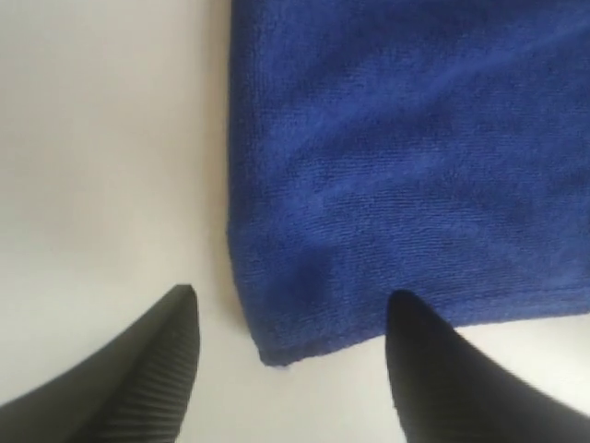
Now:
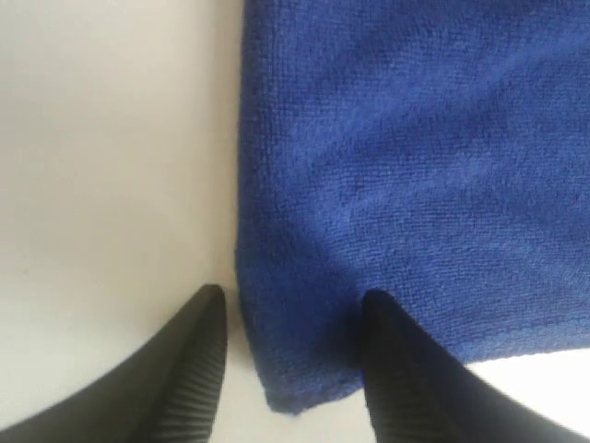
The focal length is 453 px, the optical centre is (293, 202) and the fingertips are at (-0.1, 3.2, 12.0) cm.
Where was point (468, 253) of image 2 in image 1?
[424, 233]
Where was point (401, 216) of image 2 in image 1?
[366, 202]
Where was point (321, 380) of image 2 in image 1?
[306, 336]
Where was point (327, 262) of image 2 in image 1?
[305, 240]
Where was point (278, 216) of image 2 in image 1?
[262, 200]
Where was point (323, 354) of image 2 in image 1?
[306, 315]
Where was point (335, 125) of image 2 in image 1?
[307, 126]
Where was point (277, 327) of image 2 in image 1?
[264, 293]
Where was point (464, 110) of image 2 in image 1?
[414, 113]
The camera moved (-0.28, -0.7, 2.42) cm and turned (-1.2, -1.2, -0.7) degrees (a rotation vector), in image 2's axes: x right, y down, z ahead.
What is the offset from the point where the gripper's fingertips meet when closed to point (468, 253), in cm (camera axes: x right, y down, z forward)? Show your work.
In image 1: (424, 233)
Lens distortion: small
Without the rotation = (424, 233) rotated by (1.2, 1.2, 0.7) degrees = (434, 225)
Shift in x = 434 - 468 = -34 px
Pixels from centre = 434 - 293 = 141 px
Depth = (focal length * move right - pixels from centre * move ahead) / shift = (453 * (-0.28) - 141 * 2.42) / (-34) = (-126.84 - 341.22) / (-34) = -468.06 / (-34) = 13.8 cm
Right of the camera = (x - centre x) * depth / focal length = (468 - 293) * 13.8 / 453 = 5.3 cm
Down from the camera = (y - centre y) * depth / focal length = (253 - 202) * 13.8 / 453 = 1.6 cm
From the fingertips = (right, down, depth) - fingertips = (5.3, 1.6, 13.8) - (-0.1, 3.2, 12.0) = (5.4, -1.6, 1.8) cm
Would the fingertips close on that exact spot? no
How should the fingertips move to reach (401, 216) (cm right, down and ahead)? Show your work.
In image 1: (366, 202)
Lens distortion: small
Without the rotation = (366, 202) rotated by (1.2, 1.2, 0.7) degrees = (376, 193)
Shift in x = 376 - 401 = -25 px
Pixels from centre = 376 - 293 = 83 px
Depth = (focal length * move right - pixels from centre * move ahead) / shift = (453 * (-0.28) - 83 * 2.42) / (-25) = (-126.84 - 200.86) / (-25) = -327.7 / (-25) = 13.1 cm
Right of the camera = (x - centre x) * depth / focal length = (401 - 293) * 13.1 / 453 = 3.1 cm
Down from the camera = (y - centre y) * depth / focal length = (216 - 202) * 13.1 / 453 = 0.4 cm
From the fingertips = (right, down, depth) - fingertips = (3.1, 0.4, 13.1) - (-0.1, 3.2, 12.0) = (3.2, -2.8, 1.1) cm
Would the fingertips close on that exact spot? no
